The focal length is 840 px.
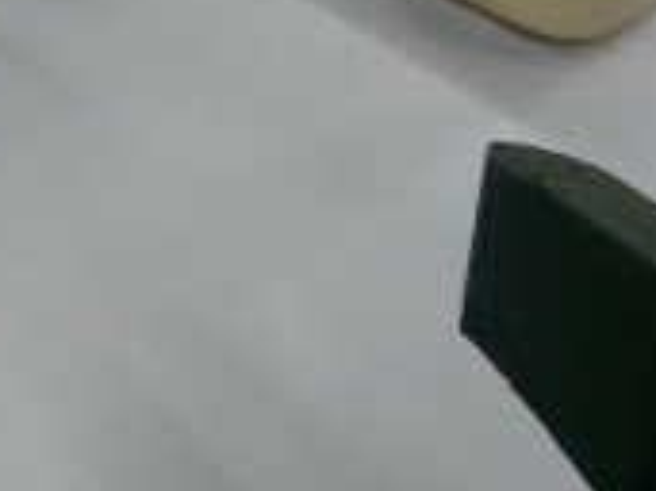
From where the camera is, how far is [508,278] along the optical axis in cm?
10.4

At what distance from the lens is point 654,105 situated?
0.244 meters

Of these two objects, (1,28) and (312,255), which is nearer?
(312,255)

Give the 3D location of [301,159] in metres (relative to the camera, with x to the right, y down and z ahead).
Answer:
(-0.008, -0.023, 0.221)

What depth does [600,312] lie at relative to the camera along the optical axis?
90 mm

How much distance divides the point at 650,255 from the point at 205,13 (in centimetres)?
19.6

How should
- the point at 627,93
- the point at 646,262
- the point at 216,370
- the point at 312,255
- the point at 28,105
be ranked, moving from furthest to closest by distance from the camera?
the point at 627,93 > the point at 28,105 > the point at 312,255 > the point at 216,370 > the point at 646,262

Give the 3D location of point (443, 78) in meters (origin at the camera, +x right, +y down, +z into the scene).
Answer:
(0.031, -0.047, 0.244)

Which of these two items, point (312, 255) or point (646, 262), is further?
point (312, 255)

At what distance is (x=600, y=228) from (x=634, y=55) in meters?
0.184

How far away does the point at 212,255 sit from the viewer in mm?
200

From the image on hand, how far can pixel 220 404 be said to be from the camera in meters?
0.177

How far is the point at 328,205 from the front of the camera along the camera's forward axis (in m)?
0.213

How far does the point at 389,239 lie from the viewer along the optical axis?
20.8 cm

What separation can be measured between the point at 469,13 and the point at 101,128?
0.117m

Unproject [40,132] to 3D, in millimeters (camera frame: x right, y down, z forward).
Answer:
(-79, -31, 219)

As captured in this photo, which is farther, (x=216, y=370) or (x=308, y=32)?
(x=308, y=32)

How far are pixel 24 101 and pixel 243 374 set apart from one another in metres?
0.106

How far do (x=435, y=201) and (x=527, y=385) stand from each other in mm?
118

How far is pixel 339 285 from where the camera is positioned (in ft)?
0.651

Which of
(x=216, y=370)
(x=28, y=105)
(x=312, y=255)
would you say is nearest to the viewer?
(x=216, y=370)

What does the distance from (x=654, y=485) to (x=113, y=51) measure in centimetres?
19.8

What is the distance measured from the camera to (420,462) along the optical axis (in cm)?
17.5
